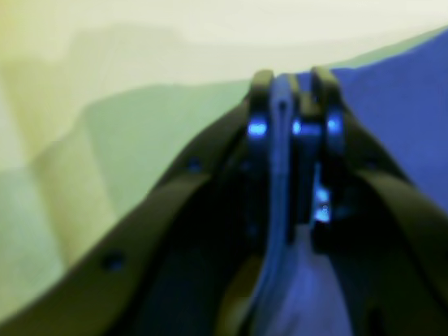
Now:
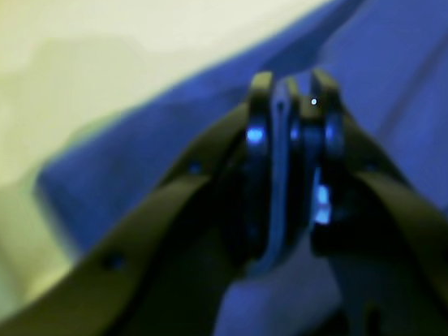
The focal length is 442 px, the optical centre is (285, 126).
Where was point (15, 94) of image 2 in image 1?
[121, 78]
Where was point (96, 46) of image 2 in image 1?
[208, 49]
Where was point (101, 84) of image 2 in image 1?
[203, 89]
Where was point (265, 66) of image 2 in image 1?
hidden
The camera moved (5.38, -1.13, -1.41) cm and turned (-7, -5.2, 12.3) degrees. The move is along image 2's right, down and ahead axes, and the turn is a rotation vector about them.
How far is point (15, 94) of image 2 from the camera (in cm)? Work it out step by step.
In image 1: (121, 78)
Lens distortion: small
With the camera's turn undone = (121, 78) rotated by (7, 5.2, -12.3) degrees = (151, 57)
Disparity in x = 151 − 15 = 136 px
Pixels from centre = 151 − 285 = -134 px
Depth = (focal length × move right − pixels from centre × move ahead) / disparity = (442 × 5.38 − (-134) × (-1.41)) / 136 = (2377.96 − 188.94) / 136 = 2189.02 / 136 = 16.1 cm
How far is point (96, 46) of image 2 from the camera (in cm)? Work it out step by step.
In image 1: (208, 49)
Lens distortion: small
With the camera's turn undone = (208, 49) rotated by (7, 5.2, -12.3) degrees = (226, 8)
Disparity in x = 226 − 96 = 130 px
Pixels from centre = 226 − 285 = -59 px
Depth = (focal length × move right − pixels from centre × move ahead) / disparity = (442 × 5.38 − (-59) × (-1.41)) / 130 = (2377.96 − 83.19) / 130 = 2294.77 / 130 = 17.7 cm
